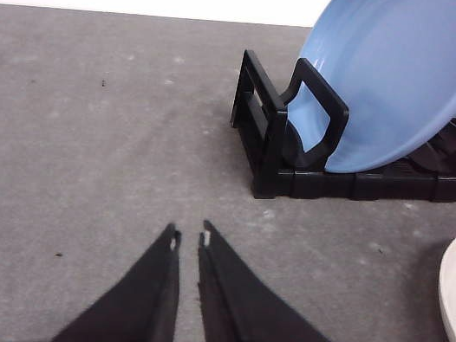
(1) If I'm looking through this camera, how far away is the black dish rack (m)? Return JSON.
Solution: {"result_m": 0.307}
